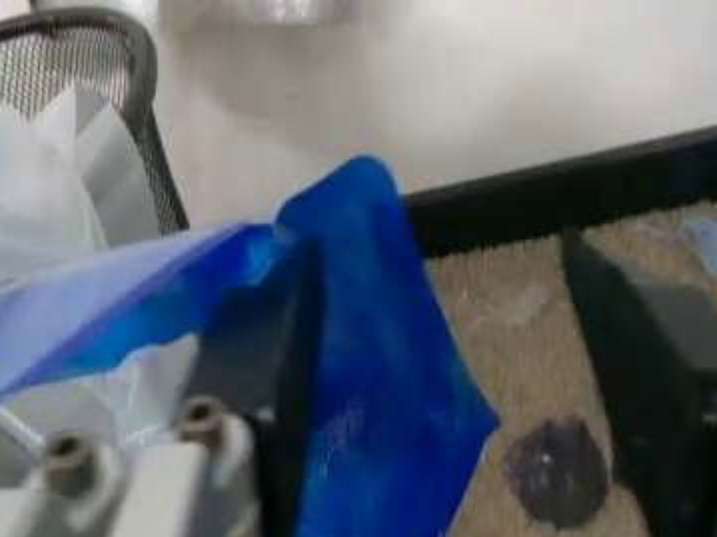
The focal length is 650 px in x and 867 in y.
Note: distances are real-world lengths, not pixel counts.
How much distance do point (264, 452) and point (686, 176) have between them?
19.49 inches

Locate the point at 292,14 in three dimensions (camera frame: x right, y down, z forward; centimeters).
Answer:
(-5.4, -15.5, 53.2)

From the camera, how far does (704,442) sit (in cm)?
9.0

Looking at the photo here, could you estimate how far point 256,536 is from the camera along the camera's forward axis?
0.09 meters

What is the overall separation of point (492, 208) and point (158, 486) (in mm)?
475

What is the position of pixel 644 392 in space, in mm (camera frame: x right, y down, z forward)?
(48, 16, 109)

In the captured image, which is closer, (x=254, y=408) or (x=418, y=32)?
(x=254, y=408)

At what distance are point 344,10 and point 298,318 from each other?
0.46 meters

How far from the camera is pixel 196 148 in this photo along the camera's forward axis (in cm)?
63.4

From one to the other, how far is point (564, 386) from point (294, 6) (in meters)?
0.30

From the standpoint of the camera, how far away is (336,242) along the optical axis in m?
0.14

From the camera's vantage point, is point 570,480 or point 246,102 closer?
point 570,480

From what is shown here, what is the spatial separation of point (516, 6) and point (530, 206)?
0.13m

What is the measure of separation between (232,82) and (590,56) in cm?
31.9

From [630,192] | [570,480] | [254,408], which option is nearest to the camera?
[254,408]

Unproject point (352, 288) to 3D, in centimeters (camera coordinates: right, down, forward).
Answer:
(-0.1, 0.3, 14.4)

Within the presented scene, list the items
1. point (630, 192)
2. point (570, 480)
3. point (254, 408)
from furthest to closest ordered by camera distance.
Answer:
point (630, 192) → point (570, 480) → point (254, 408)

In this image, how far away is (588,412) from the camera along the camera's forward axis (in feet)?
1.42

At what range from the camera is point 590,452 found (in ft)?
1.36

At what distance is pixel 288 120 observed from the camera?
61.5 cm

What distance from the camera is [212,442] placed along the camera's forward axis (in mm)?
88

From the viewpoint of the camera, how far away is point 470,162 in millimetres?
635

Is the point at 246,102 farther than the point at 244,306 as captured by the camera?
Yes
